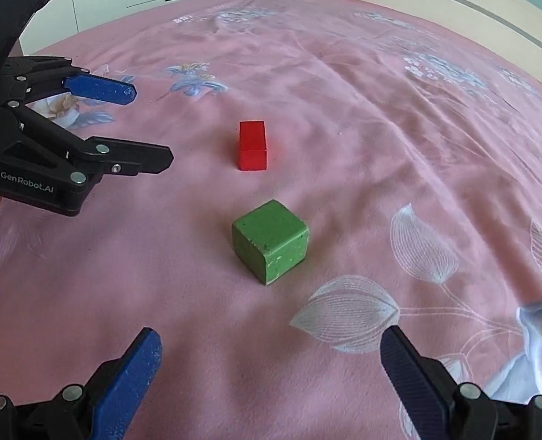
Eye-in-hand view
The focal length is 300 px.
Does the spot at pixel (196, 356) fall at a range of less than 20 cm from the camera?
Answer: yep
What's farther from the viewpoint: the spot at pixel (383, 87) or the spot at pixel (96, 128)?
Answer: the spot at pixel (383, 87)
Checking: how far is the spot at pixel (383, 87) from the spot at pixel (504, 158) (centimeters)?
Answer: 18.5 cm
Tell me how far into the scene the spot at pixel (319, 156) sits, measured from the camera. Measure in centimeters.
Answer: 23.0 cm
